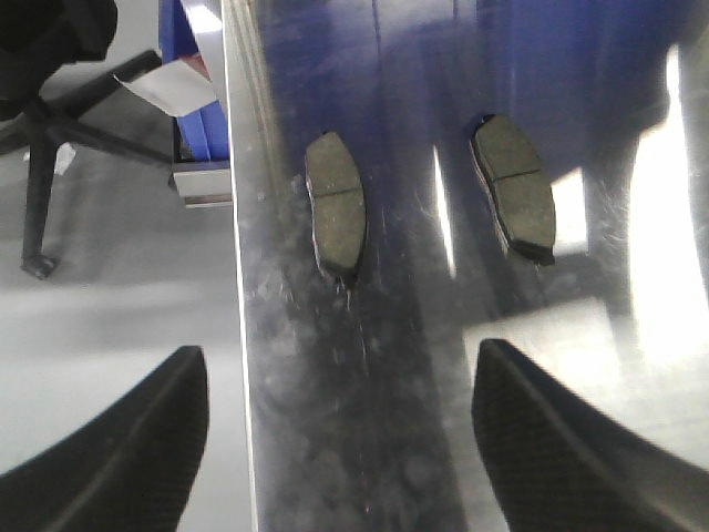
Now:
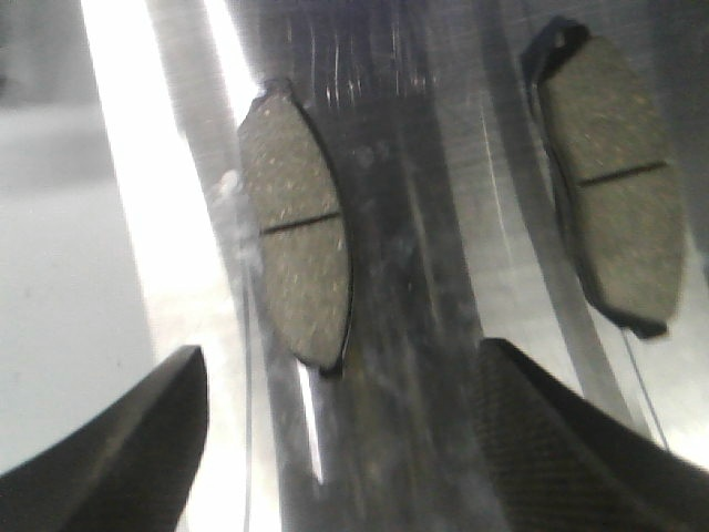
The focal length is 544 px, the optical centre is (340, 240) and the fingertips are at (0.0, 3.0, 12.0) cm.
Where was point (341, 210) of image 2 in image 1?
[362, 187]
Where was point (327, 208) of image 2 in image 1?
[354, 185]
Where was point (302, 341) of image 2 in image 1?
[335, 252]
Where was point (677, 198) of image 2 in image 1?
[548, 185]
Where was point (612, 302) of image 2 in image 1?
[517, 237]
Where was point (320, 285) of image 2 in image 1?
[348, 223]
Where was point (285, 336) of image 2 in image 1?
[325, 249]
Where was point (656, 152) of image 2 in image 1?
[534, 164]
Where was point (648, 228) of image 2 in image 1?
[534, 199]
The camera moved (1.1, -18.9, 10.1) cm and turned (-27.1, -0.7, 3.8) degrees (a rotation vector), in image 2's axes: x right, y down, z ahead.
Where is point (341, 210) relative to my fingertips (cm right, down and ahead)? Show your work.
Same point in image 1: (362, 187)
Lens distortion: small
Corrected for the turn = (362, 187) rotated by (27.1, 0.7, -3.8) degrees = (359, -111)
Disparity in y = -111 - 210 = -321 px
Pixels from centre = -111 - 240 = -351 px
Depth = (focal length * move down - pixels from centre * move ahead) / disparity = (544 * (-18.9) - (-351) * 10.1) / (-321) = (-10281.6 - (-3545.1)) / (-321) = -6736.5 / (-321) = 21.0 cm
Right of the camera = (x - centre x) * depth / focal length = (341 - 340) * 21.0 / 544 = 0.0 cm
Down from the camera = (y - centre y) * depth / focal length = (210 - 240) * 21.0 / 544 = -1.2 cm
Offset = (right, down, depth) - fingertips = (0.0, -1.2, 21.0) - (0.0, 3.0, 12.0) = (0.0, -4.2, 9.0) cm
Between the fingers? no
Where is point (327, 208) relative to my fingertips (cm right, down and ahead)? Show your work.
Same point in image 1: (354, 185)
Lens distortion: small
Corrected for the turn = (354, 185) rotated by (27.1, 0.7, -3.8) degrees = (350, -113)
Disparity in y = -113 - 208 = -321 px
Pixels from centre = -113 - 240 = -353 px
Depth = (focal length * move down - pixels from centre * move ahead) / disparity = (544 * (-18.9) - (-353) * 10.1) / (-321) = (-10281.6 - (-3565.3)) / (-321) = -6716.3 / (-321) = 20.9 cm
Right of the camera = (x - centre x) * depth / focal length = (327 - 340) * 20.9 / 544 = -0.5 cm
Down from the camera = (y - centre y) * depth / focal length = (208 - 240) * 20.9 / 544 = -1.2 cm
Offset = (right, down, depth) - fingertips = (-0.5, -1.2, 20.9) - (0.0, 3.0, 12.0) = (-0.5, -4.2, 8.9) cm
Between the fingers? no
